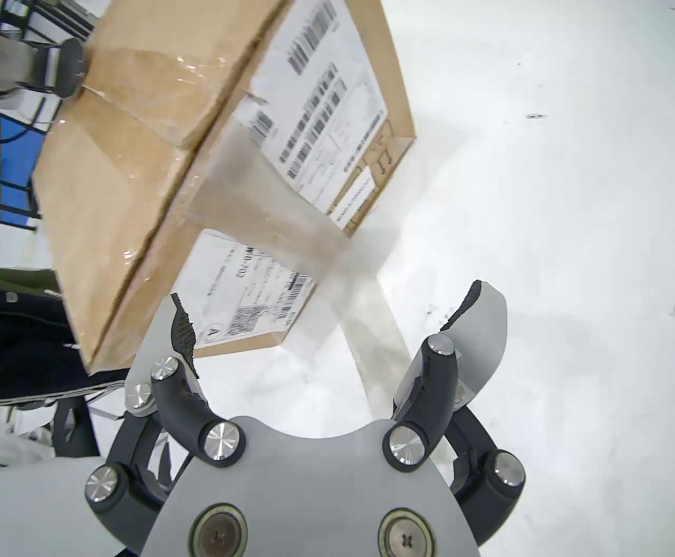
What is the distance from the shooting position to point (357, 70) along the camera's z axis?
13.2 cm

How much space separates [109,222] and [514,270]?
25.9 centimetres

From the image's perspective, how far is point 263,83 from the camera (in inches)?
4.24

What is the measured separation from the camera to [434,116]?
0.218 meters

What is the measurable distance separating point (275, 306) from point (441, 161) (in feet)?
0.615

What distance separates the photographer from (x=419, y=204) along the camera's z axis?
0.704 feet

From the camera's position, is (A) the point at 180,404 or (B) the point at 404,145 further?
(B) the point at 404,145

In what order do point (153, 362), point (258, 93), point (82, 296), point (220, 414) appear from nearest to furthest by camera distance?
point (153, 362), point (258, 93), point (82, 296), point (220, 414)

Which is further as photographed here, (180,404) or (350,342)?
(350,342)

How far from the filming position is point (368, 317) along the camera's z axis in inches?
8.73

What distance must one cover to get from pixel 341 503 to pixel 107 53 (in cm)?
34.0

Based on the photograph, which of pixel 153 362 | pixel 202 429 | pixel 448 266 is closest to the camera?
pixel 202 429

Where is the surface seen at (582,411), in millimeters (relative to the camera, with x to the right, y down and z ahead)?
(165, 87, 144)

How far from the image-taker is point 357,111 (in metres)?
0.149

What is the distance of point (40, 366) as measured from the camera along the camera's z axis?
66.8 centimetres

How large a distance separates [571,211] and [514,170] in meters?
0.049

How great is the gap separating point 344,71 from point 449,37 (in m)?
0.186

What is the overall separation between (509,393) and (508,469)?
0.435 ft

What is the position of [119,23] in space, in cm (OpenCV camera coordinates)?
(-18.2, -22.6, 20.4)

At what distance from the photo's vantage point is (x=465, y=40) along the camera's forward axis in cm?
21.2

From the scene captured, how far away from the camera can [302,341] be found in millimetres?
249

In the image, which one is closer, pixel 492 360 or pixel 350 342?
pixel 492 360

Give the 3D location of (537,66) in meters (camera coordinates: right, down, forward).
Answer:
(0.174, -0.167, 0.181)
